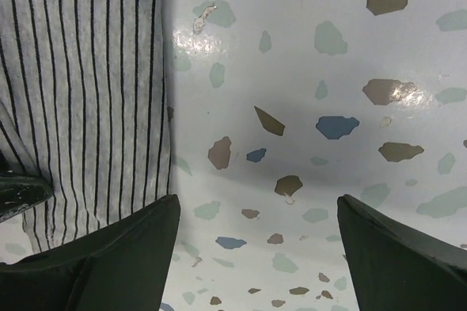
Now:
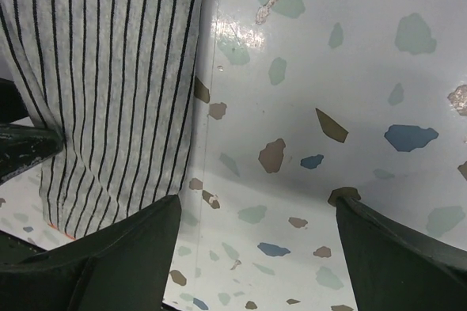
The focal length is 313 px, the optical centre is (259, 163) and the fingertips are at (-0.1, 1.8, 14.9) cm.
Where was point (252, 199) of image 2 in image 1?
[206, 196]
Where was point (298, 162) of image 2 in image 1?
[244, 157]
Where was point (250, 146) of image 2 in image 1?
[199, 146]
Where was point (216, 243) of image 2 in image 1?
[176, 243]
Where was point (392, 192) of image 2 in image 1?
[328, 176]
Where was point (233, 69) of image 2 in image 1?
[177, 75]
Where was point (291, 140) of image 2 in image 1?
[236, 137]
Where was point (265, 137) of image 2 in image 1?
[212, 136]
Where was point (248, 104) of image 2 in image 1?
[194, 106]
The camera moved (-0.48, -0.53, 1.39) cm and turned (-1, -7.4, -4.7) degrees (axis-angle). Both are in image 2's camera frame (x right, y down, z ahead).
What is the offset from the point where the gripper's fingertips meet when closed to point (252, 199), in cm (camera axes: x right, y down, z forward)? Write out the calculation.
Same point in image 1: (206, 196)
Lens distortion: small
Without the rotation = (206, 196) rotated by (1, 7.4, 4.7) degrees = (245, 187)
Parallax in y = 187 - 199 = -12 px
Pixels from centre = 187 - 163 = 24 px
Depth = (focal length × move down - pixels from centre × move ahead) / parallax = (313 × (-0.53) - 24 × 1.39) / (-12) = (-165.89 - 33.36) / (-12) = -199.25 / (-12) = 16.6 cm
Right of the camera = (x - centre x) × depth / focal length = (252 - 259) × 16.6 / 313 = -0.4 cm
Down from the camera = (y - centre y) × depth / focal length = (199 - 163) × 16.6 / 313 = 1.9 cm
Offset = (right, down, depth) - fingertips = (-0.4, 1.9, 16.6) - (-0.1, 1.8, 14.9) = (-0.3, 0.1, 1.7) cm
Between the fingers? maybe
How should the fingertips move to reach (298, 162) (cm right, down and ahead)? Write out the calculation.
Same point in image 1: (244, 157)
Lens distortion: small
Without the rotation = (244, 157) rotated by (1, 7.4, 4.7) degrees = (285, 152)
Parallax in x = 285 - 298 = -13 px
Pixels from centre = 285 - 259 = 26 px
Depth = (focal length × move right - pixels from centre × move ahead) / parallax = (313 × (-0.48) - 26 × 1.39) / (-13) = (-150.24 - 36.14) / (-13) = -186.38 / (-13) = 14.3 cm
Right of the camera = (x - centre x) × depth / focal length = (298 - 259) × 14.3 / 313 = 1.8 cm
Down from the camera = (y - centre y) × depth / focal length = (162 - 163) × 14.3 / 313 = 0.0 cm
Offset = (right, down, depth) - fingertips = (1.8, 0.0, 14.3) - (-0.1, 1.8, 14.9) = (1.9, -1.8, -0.6) cm
Between the fingers? maybe
